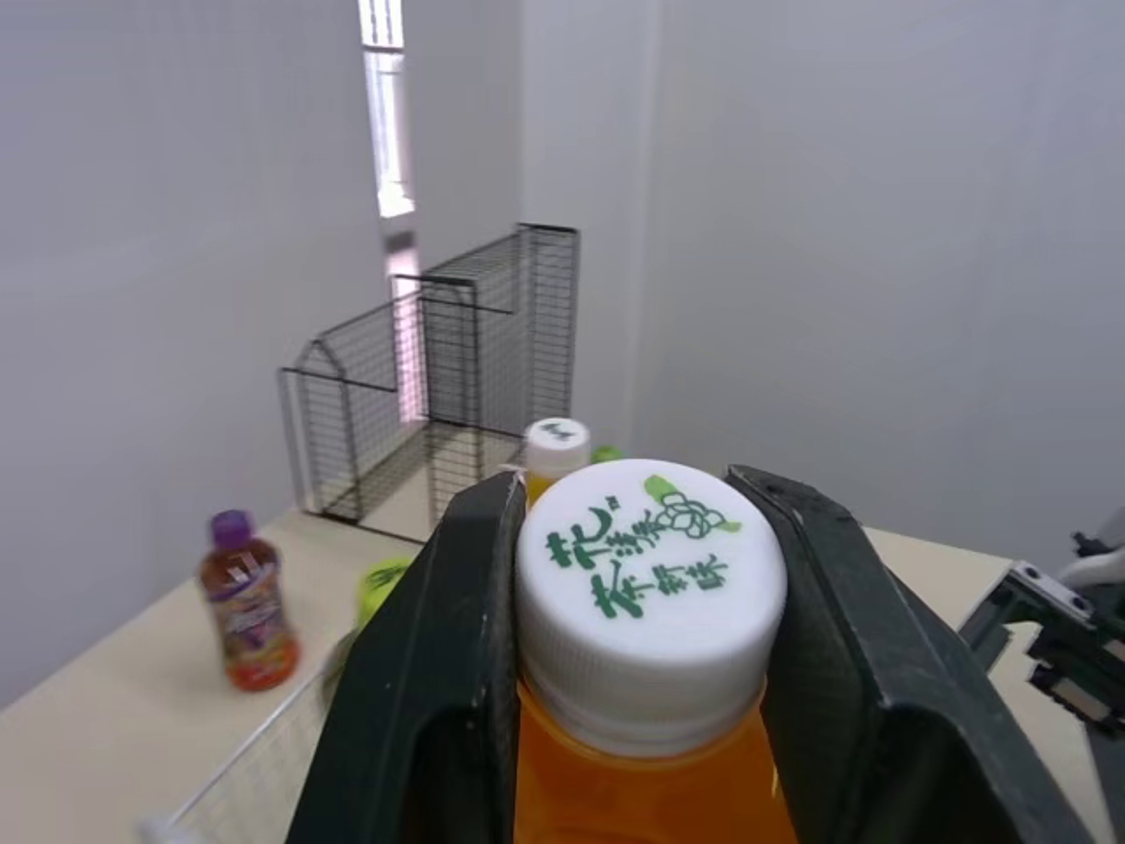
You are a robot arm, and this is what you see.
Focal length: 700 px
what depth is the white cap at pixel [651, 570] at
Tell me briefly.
The white cap at pixel [651, 570] sits 7.5 cm from the camera.
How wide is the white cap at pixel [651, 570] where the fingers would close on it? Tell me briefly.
Edge to edge, the white cap at pixel [651, 570] spans 2.8 cm.
